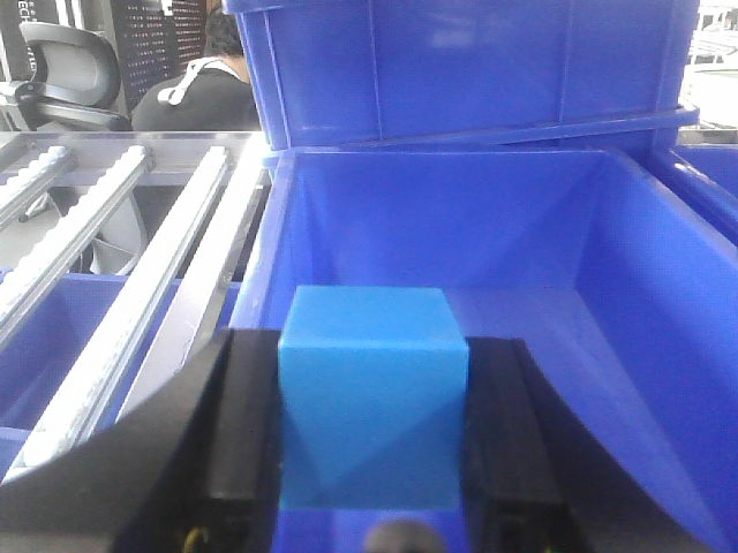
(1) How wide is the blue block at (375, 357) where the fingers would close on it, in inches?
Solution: About 1.3 inches across.
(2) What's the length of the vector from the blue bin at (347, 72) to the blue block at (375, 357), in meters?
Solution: Roughly 0.508 meters in a straight line.
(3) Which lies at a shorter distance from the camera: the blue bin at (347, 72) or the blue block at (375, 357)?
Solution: Should be the blue block.
